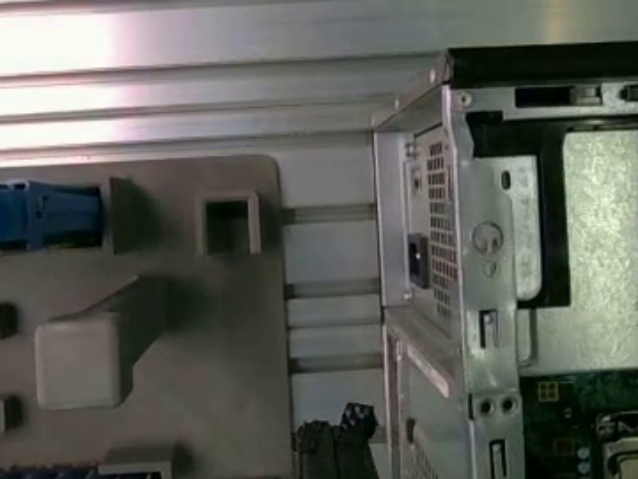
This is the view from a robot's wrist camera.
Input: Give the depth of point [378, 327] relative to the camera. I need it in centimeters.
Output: 38.2 cm
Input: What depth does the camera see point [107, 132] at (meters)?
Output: 0.368 m
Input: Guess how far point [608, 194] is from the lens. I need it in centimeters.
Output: 22.3 cm
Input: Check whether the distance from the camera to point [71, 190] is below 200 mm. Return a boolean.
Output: false
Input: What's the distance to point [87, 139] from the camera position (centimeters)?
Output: 36.7 cm
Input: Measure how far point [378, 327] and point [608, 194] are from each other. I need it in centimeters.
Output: 18.1 cm
